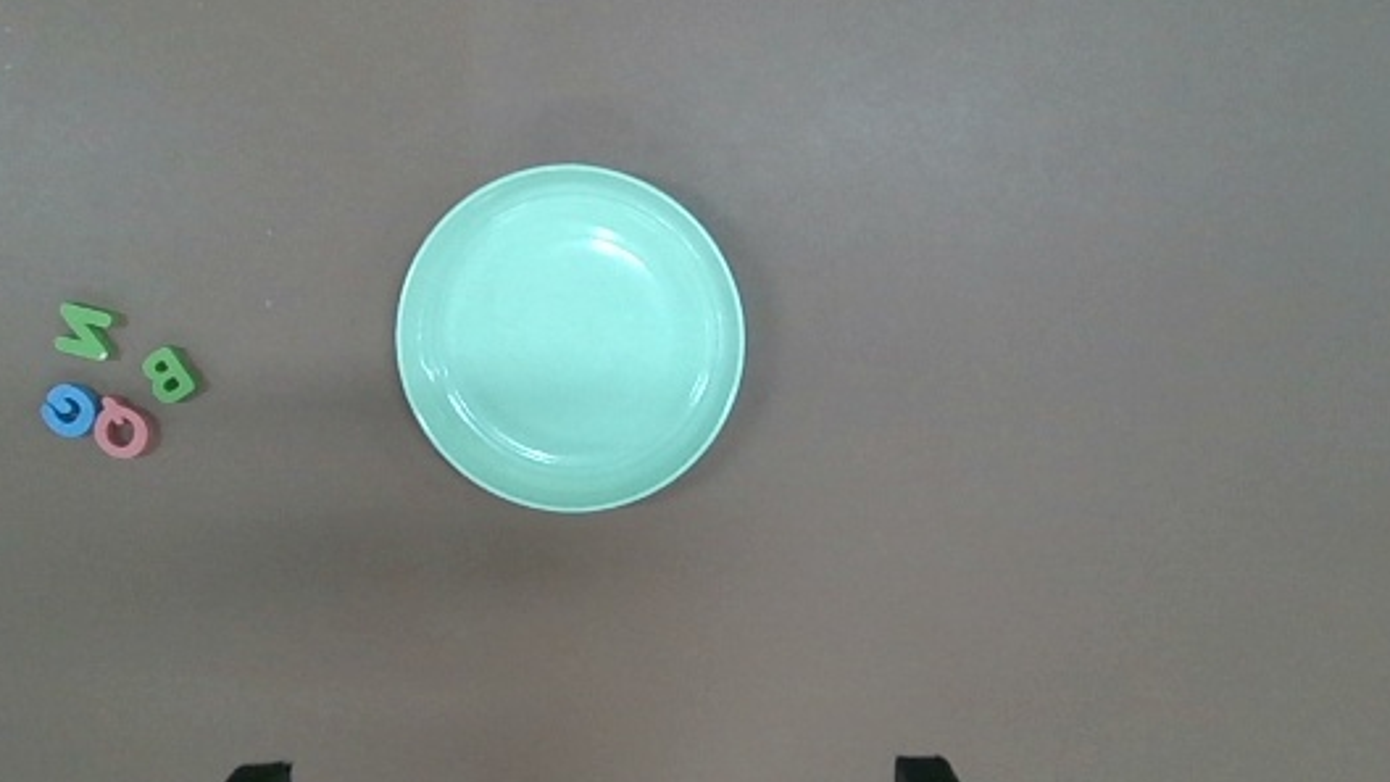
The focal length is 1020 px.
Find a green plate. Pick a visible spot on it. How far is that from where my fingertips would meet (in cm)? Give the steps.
Where the fingertips would meet: pixel (594, 778), depth ≈ 16.4 cm
Green plate: pixel (572, 338), depth ≈ 60.1 cm
Forward = object depth - fingertip depth = 60.1 - 16.4 = 43.7 cm
Right of the fingertips ≈ -4.1 cm
Down from the fingertips ≈ -10.0 cm
Distance = √(forward² + right² + down²) = √(43.7² + (-4.1)² + (-10.0)²) = 45.0 cm
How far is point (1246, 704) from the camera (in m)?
0.63
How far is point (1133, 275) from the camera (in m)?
0.59
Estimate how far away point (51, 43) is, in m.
0.58
